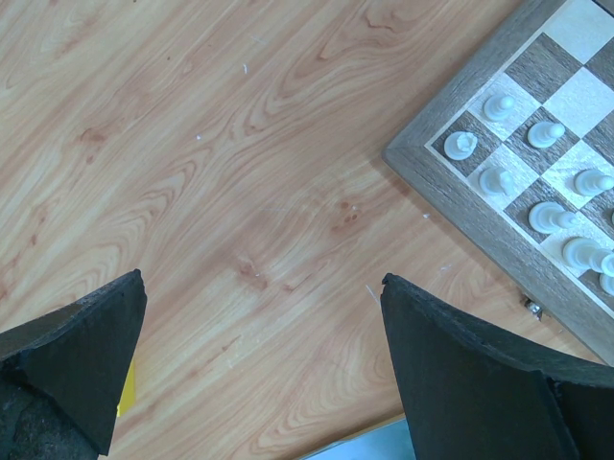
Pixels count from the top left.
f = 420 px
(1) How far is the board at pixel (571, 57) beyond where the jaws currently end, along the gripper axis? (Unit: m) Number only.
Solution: 0.155
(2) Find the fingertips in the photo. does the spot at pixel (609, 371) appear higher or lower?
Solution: lower
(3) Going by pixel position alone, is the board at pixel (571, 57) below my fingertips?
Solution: no
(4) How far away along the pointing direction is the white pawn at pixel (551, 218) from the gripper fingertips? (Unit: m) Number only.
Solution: 0.082
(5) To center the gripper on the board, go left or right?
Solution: right
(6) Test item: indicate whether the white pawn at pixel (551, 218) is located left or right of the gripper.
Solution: right
